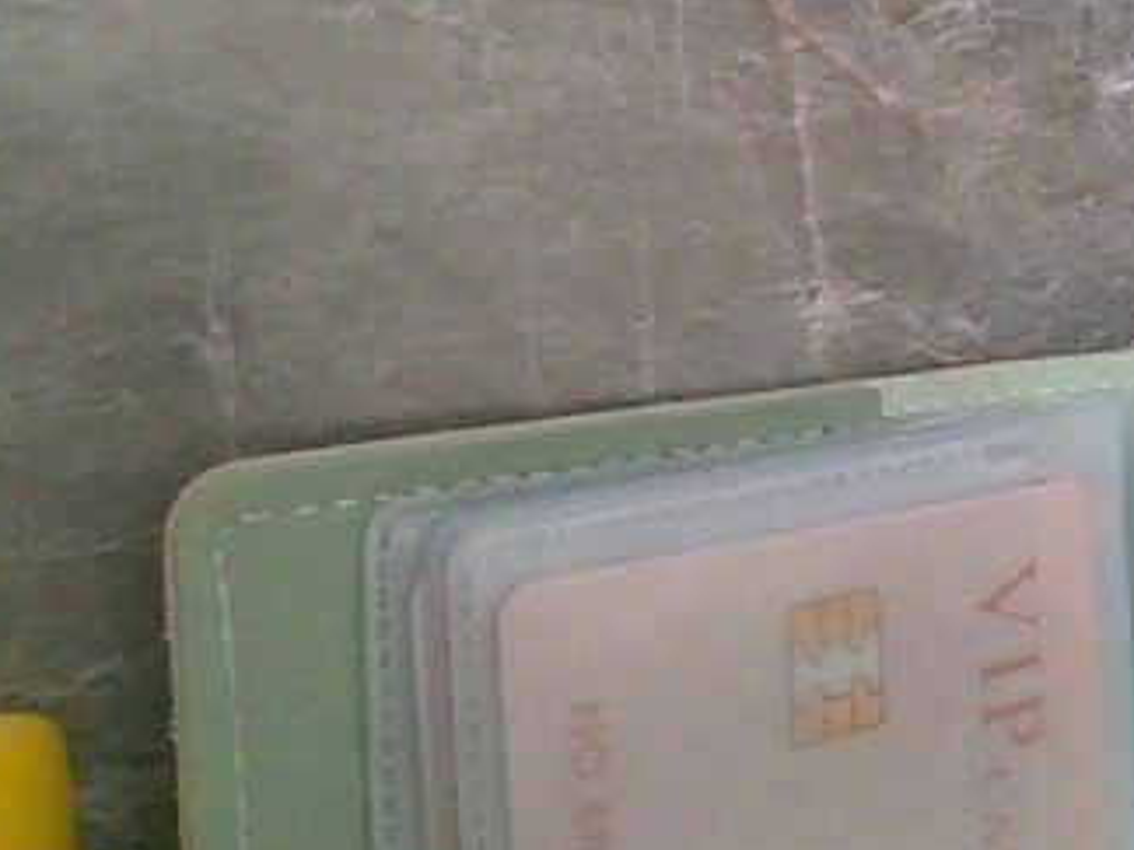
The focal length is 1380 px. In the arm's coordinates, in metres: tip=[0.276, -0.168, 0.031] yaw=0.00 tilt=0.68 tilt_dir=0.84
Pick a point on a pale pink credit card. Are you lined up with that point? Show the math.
Pale pink credit card: at (813, 795)
Where the gripper would land if lowered vertically: (659, 684)
Offset right in the image ≈ 0.012 m
Offset up in the image ≈ -0.010 m
Image right, in the arm's axes = (cos(yaw), sin(yaw)) = (cos(0.00), sin(0.00)) = (1.000, 0.000)
Image up, in the arm's axes = (-sin(yaw), cos(yaw)) = (0.000, 1.000)
Move = offset right × image right + offset up × image up = 0.012 × (1.000, 0.000) + (-0.010) × (0.000, 1.000) = (0.012, -0.010) m
New position = tip + move = (0.276, -0.168) + (0.012, -0.010) = (0.288, -0.178) m
Length of the move = √(0.012² + (-0.010)²) = 0.016 m
Lined up (within 0.02 m)? 0.016 < 0.02, so yes
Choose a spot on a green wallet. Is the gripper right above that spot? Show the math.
Green wallet: at (267, 536)
Where the gripper would land if lowered vertically: (659, 684)
Offset right in the image ≈ -0.027 m
Offset up in the image ≈ 0.012 m
Image right, in the arm's axes = (cos(yaw), sin(yaw)) = (cos(0.00), sin(0.00)) = (1.000, 0.000)
Image up, in the arm's axes = (-sin(yaw), cos(yaw)) = (0.000, 1.000)
Move = offset right × image right + offset up × image up = -0.027 × (1.000, 0.000) + 0.012 × (0.000, 1.000) = (-0.027, 0.012) m
New position = tip + move = (0.276, -0.168) + (-0.027, 0.012) = (0.249, -0.156) m
Length of the move = √((-0.027)² + 0.012²) = 0.030 m
Lined up (within 0.02 m)? 0.030 ≥ 0.02, so no
